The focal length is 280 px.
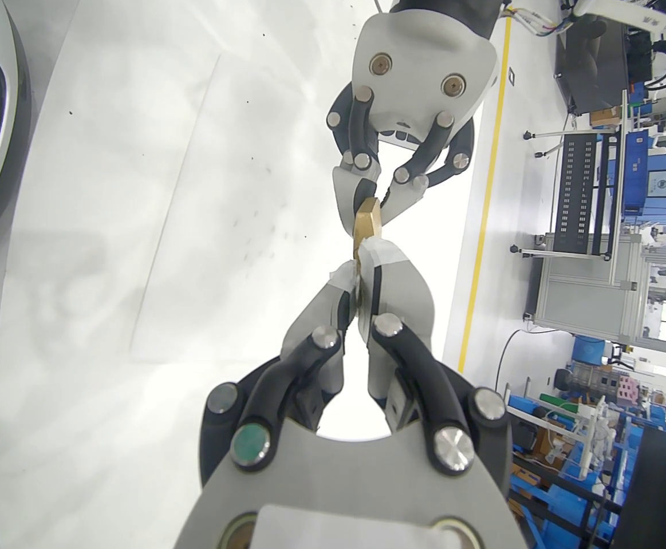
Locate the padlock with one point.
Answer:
(367, 221)

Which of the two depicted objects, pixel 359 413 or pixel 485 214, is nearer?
pixel 359 413

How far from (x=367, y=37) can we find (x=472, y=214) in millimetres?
2067

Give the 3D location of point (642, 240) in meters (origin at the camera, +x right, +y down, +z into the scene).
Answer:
(2.637, -0.278, 2.047)

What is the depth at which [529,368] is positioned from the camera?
10.443 ft

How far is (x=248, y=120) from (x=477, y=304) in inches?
89.18

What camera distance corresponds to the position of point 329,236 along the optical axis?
340mm

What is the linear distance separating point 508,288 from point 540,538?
2101 millimetres

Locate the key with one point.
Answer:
(360, 295)

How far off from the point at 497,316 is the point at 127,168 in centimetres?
277.7

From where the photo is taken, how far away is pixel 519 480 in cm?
225.2

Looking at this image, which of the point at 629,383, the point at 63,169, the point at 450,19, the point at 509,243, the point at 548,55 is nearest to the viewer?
the point at 450,19

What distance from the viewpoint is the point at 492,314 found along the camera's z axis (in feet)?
7.602

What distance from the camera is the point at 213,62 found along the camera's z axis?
238mm

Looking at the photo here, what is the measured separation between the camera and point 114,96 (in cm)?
20.3

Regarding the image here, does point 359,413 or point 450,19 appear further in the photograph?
point 359,413

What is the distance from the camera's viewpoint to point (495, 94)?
199.4cm

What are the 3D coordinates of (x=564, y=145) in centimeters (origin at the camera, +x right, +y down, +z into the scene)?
(202.4, -112.1, 215.8)

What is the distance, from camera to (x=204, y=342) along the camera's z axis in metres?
0.270
